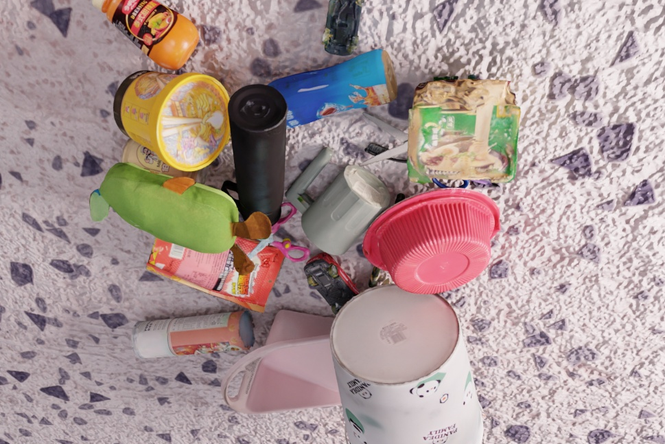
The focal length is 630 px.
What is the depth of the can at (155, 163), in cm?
89.8
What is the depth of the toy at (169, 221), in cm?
85.3
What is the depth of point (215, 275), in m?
0.97
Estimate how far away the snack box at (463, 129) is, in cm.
73.5
